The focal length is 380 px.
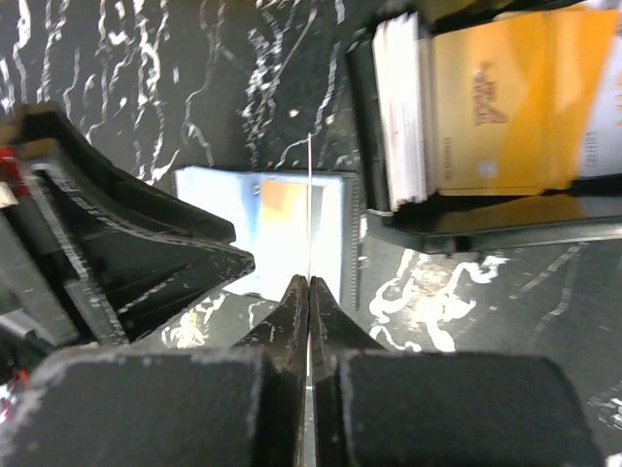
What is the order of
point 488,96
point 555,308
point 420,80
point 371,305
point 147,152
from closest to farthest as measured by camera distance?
point 420,80
point 488,96
point 555,308
point 371,305
point 147,152

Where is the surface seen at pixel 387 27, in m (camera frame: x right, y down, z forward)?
(0.034, -0.098, 0.176)

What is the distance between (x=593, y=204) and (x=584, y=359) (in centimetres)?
11.7

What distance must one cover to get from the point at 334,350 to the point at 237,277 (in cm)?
14.7

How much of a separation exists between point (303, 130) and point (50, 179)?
16.1 cm

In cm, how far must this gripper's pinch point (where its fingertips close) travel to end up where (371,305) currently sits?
13.8

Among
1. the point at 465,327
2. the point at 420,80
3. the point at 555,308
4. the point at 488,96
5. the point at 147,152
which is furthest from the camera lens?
the point at 147,152

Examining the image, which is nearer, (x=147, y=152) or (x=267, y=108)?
(x=267, y=108)

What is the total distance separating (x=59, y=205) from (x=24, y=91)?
294 millimetres

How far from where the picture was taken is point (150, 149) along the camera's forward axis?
315mm

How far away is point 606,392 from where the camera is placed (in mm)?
234

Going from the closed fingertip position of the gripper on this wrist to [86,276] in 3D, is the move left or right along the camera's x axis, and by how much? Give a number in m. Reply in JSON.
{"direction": "left", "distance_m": 0.094}

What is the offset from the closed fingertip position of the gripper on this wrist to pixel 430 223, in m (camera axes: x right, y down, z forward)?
(0.059, -0.026, 0.040)

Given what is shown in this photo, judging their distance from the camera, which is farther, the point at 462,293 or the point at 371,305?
the point at 371,305

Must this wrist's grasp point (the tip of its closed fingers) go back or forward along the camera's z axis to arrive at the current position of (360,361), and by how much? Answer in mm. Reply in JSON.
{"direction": "back", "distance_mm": 115}

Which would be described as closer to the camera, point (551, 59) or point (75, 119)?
point (551, 59)

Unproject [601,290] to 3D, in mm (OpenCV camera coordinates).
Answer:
(168, 31, 221)

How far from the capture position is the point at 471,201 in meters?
0.220

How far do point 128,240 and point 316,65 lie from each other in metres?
0.161

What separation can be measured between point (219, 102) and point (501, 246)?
218mm

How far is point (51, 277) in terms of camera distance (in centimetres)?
15.8

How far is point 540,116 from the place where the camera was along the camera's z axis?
0.649ft

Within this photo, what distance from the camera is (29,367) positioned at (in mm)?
170

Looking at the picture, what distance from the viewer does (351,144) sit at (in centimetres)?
25.3

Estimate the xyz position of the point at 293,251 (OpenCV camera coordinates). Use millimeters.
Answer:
(-15, 10, 282)

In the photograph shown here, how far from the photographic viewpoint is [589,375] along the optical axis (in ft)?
0.771

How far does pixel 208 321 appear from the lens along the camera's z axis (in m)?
0.339
